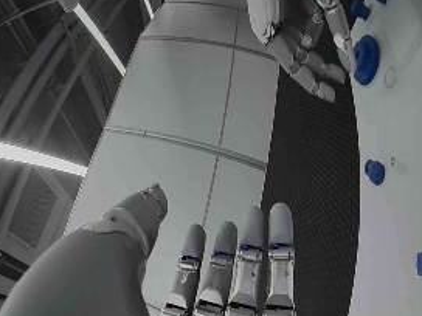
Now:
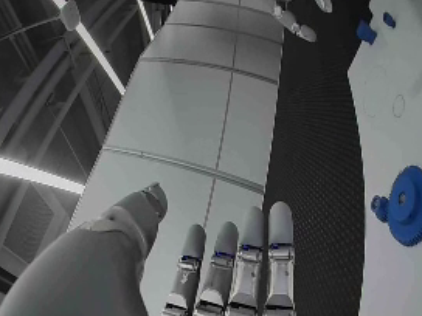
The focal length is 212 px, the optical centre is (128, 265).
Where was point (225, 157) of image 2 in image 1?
[228, 134]
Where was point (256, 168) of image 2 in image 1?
[258, 146]
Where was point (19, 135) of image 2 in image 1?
[20, 120]
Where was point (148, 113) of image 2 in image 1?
[149, 92]
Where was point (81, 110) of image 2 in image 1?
[81, 92]
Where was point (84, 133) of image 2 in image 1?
[85, 115]
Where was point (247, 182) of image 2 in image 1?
[249, 158]
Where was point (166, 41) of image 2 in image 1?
[166, 19]
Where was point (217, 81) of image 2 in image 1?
[219, 58]
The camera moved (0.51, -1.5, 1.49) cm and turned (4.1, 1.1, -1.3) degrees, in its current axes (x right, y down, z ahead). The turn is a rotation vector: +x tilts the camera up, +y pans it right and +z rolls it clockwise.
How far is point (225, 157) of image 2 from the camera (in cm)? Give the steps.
In image 1: (228, 134)
Lens distortion: too large to triangulate
Depth ~ 116.5 cm
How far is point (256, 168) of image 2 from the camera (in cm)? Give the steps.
In image 1: (258, 146)
Lens distortion: too large to triangulate
Depth ~ 108.1 cm
